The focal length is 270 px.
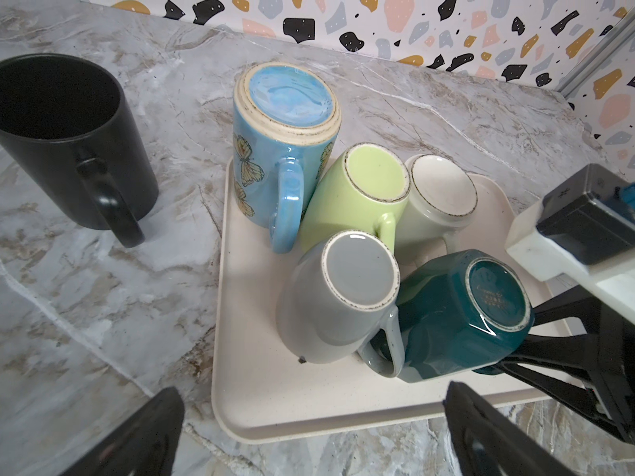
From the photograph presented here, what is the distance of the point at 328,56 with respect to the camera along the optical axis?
461 mm

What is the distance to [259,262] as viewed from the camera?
256mm

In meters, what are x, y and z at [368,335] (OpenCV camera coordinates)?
(0.034, 0.062, 0.179)

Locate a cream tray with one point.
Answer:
(269,392)

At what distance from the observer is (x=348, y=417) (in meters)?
0.213

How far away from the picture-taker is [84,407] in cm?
17.9

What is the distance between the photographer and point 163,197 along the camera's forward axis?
0.266m

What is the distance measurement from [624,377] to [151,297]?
1.000 ft

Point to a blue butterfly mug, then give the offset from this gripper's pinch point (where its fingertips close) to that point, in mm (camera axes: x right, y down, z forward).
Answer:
(281, 165), offset (-25, -103, 101)

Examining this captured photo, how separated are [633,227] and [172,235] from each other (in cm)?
29.8

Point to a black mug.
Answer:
(62, 136)

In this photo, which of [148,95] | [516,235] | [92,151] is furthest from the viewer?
[148,95]

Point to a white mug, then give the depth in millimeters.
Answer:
(438,197), 244 millimeters

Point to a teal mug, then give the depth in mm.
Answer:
[458, 317], 166 mm

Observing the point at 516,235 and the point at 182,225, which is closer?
the point at 516,235

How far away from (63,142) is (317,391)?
239mm

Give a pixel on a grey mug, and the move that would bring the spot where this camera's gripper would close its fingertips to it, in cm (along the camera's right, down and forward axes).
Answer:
(335,300), offset (1.1, -2.0, 5.6)

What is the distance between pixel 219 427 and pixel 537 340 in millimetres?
228

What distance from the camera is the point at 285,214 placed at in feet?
0.628

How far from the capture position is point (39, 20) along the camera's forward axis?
13.12 inches

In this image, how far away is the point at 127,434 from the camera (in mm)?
69

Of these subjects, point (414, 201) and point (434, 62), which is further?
point (434, 62)

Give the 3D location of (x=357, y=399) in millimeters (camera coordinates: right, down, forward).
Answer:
(34, 128, 222)
